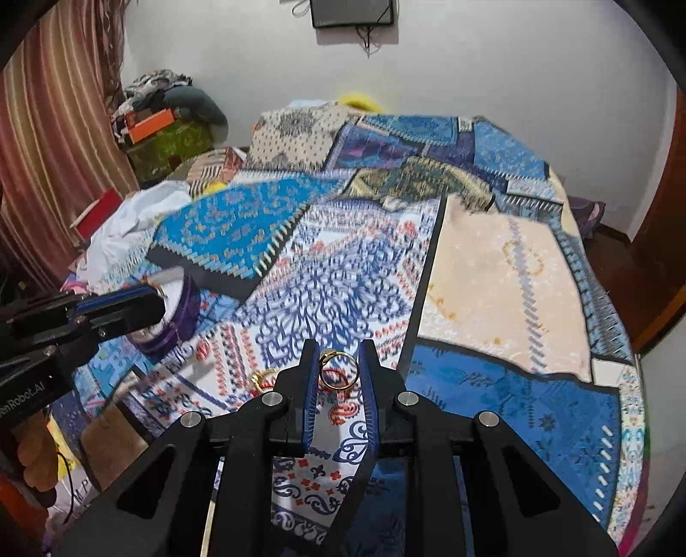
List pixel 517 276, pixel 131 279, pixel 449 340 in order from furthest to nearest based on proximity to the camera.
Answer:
pixel 131 279 → pixel 517 276 → pixel 449 340

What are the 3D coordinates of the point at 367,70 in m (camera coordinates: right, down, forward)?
(0.170, -1.087, 1.021)

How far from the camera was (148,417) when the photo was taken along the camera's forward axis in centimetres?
12.2

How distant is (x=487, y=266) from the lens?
8.73 inches

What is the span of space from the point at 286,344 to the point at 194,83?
1.941 meters

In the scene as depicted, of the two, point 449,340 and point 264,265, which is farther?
point 264,265

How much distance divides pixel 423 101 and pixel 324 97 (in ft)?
1.755

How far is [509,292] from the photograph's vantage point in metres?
0.200

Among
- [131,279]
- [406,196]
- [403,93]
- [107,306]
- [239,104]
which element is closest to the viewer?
[107,306]

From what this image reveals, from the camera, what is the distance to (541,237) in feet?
0.831

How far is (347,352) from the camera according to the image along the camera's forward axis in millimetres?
158

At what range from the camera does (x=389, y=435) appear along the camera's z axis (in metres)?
0.065

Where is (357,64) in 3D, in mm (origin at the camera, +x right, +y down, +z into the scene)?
(120, -1120, 1005)

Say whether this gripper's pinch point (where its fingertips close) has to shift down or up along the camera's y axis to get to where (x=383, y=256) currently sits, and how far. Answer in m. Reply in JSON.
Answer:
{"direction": "up", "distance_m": 0.057}

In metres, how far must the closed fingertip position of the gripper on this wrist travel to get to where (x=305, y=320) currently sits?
0.052

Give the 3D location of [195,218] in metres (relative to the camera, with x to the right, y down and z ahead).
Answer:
(-0.195, -0.092, 0.330)

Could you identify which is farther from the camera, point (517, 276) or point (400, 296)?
point (517, 276)

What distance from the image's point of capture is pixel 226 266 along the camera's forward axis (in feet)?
0.922

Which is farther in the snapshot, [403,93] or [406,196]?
[403,93]

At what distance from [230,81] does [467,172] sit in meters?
1.565

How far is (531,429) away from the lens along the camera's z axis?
107 mm

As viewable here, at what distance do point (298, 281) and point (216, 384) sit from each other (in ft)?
0.313

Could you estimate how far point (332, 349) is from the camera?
158 mm

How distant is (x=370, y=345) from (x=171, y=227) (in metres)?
0.341

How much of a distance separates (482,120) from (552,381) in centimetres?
75.0

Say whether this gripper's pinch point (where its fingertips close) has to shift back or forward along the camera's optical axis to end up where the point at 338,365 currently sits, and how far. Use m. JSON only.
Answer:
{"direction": "forward", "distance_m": 0.023}

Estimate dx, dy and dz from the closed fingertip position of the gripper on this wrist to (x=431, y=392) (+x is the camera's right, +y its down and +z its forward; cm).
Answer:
(5.4, 2.5, 0.4)
